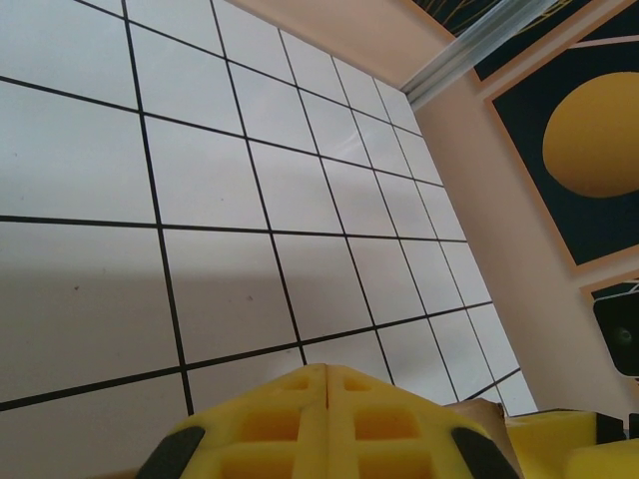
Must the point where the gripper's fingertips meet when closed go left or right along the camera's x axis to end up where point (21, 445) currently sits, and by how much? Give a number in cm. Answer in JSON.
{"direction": "left", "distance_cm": 14.1}

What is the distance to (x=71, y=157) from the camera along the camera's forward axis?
258mm

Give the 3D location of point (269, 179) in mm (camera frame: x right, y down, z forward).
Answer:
(-46, -60, 379)

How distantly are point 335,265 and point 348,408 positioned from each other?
12.58 inches

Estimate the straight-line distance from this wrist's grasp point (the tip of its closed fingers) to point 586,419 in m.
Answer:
0.176

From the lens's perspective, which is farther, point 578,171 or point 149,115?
point 578,171

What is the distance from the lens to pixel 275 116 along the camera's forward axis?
427 mm

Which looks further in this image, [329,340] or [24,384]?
[329,340]

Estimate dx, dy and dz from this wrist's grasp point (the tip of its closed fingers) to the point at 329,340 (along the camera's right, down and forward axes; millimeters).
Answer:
(9, 52, 249)

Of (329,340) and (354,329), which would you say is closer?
(329,340)

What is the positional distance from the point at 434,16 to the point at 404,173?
26.8 centimetres

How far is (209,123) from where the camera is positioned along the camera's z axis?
0.356 metres

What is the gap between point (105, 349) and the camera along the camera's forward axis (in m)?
0.225

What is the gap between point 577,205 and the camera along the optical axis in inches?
23.01

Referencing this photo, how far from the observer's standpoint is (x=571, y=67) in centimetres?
59.7

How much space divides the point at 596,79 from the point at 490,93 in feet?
0.504

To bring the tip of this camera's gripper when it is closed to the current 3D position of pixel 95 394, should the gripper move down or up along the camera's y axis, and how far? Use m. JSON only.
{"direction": "down", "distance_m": 0.049}

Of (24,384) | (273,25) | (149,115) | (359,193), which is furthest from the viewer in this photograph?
(273,25)

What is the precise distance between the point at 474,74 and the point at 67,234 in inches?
27.55

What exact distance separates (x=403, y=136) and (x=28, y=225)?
53.5 cm

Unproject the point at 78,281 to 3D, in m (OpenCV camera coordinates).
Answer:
(-0.140, 0.024, 0.230)

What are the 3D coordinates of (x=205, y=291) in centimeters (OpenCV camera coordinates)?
(-8.0, 3.6, 28.2)

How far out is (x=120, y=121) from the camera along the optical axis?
29.5cm

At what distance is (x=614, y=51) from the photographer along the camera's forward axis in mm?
562

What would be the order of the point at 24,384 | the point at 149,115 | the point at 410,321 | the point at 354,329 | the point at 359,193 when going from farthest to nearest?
the point at 359,193
the point at 410,321
the point at 354,329
the point at 149,115
the point at 24,384

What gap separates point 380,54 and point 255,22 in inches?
10.53

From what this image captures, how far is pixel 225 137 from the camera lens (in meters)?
0.363
